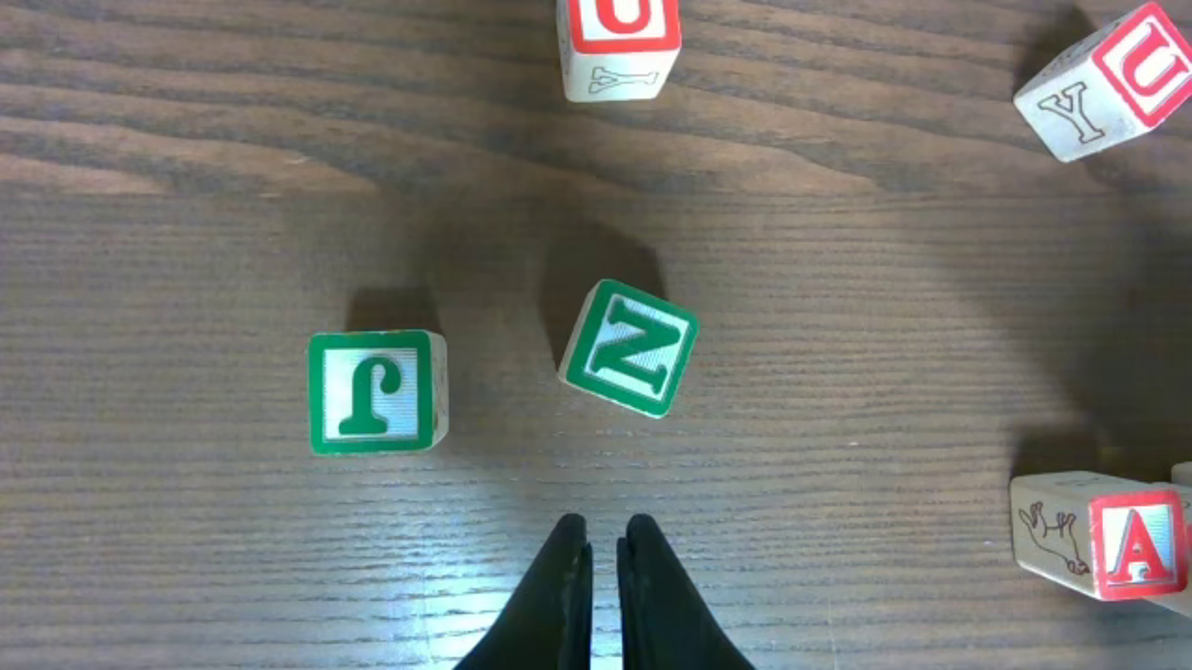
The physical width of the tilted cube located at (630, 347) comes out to 1.2 inches.
